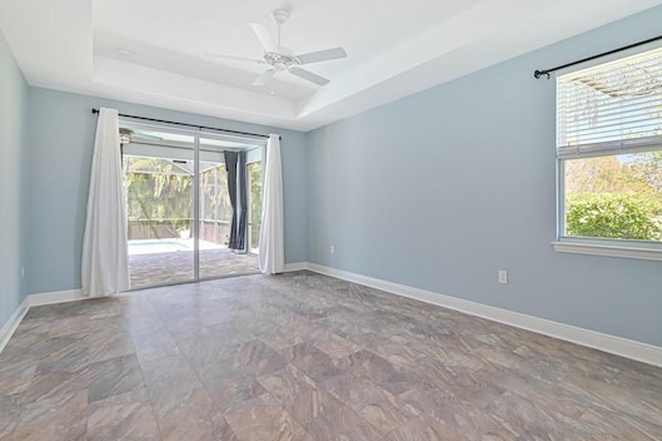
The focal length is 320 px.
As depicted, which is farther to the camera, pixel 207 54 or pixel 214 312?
pixel 214 312

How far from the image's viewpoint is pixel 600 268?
2646 mm

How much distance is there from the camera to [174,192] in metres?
5.37

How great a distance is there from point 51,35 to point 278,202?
3.44 metres

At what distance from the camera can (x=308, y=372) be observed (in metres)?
2.26

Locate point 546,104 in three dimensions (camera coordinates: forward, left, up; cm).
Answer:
(293, -195, 105)

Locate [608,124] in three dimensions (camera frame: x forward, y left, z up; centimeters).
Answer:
(262, -225, 78)

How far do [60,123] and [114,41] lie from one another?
4.39 feet

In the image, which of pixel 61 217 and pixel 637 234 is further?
pixel 61 217

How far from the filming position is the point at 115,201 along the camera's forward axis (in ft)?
13.6

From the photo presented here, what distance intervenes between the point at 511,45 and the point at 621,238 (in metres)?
1.86

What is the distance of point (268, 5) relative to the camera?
2.76 meters

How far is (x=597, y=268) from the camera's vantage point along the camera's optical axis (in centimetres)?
266

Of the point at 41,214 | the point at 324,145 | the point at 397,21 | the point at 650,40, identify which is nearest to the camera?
the point at 650,40

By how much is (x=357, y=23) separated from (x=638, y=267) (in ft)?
10.1

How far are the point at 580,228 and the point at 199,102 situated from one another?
4559 millimetres

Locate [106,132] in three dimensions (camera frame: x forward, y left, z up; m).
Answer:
(4.09, 2.84, 1.12)

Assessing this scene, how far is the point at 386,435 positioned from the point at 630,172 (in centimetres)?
267

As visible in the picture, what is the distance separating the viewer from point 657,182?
7.88ft

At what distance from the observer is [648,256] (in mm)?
2398

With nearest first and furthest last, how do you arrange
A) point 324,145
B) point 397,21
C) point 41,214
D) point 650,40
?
point 650,40 → point 397,21 → point 41,214 → point 324,145

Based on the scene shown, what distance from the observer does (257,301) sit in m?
3.98

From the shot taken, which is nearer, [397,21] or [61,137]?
[397,21]
